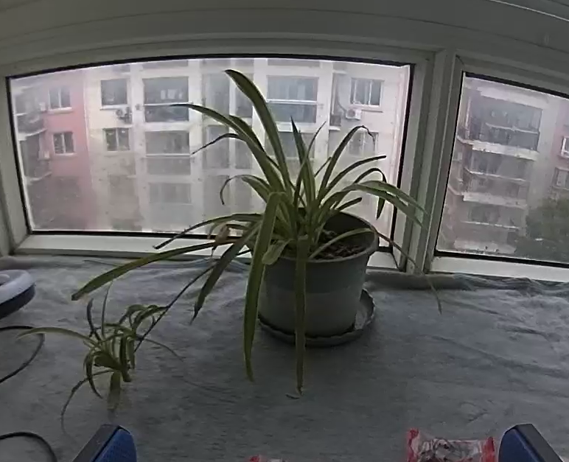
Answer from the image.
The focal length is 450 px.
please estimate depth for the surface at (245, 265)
67.5 centimeters
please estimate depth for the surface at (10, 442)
35.1 centimeters
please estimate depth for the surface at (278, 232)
48.7 centimeters
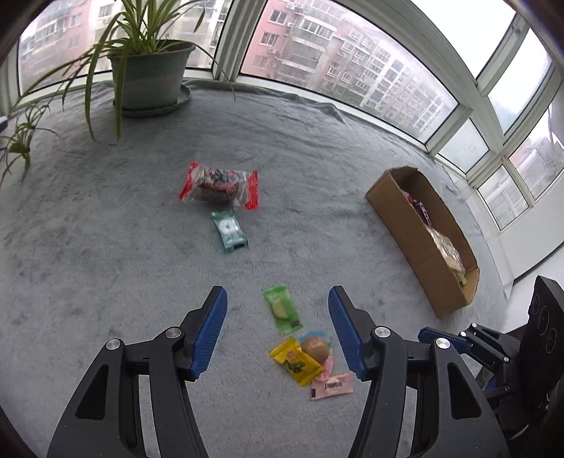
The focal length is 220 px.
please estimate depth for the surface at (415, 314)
25.2 centimeters
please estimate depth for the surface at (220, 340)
16.3 centimeters
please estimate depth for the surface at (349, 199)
32.6 centimeters
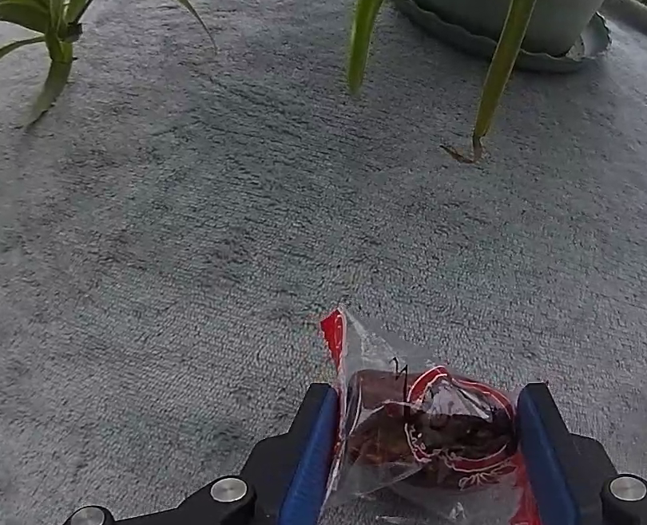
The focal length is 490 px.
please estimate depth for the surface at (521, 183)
19.6 centimeters
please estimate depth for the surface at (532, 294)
16.7 centimeters
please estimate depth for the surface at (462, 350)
15.4 centimeters
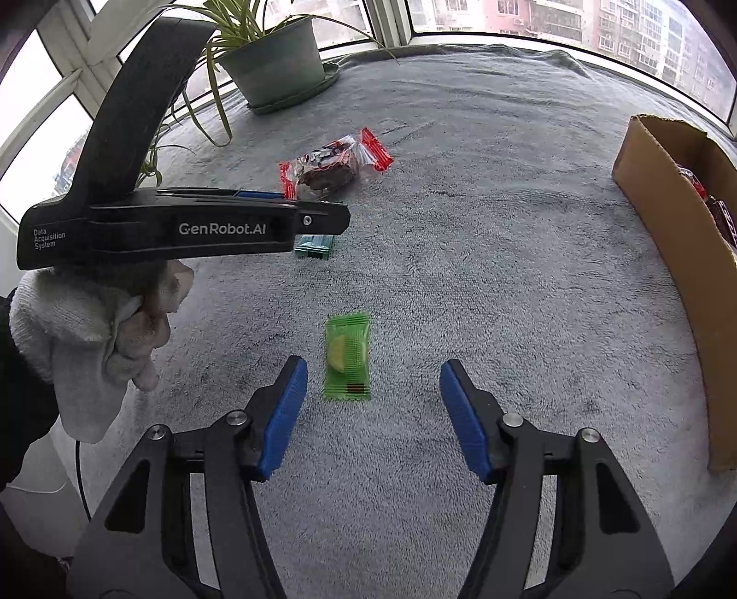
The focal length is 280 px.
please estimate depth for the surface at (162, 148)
44.2 centimeters
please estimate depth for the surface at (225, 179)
26.7 centimeters
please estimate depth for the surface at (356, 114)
26.3 centimeters
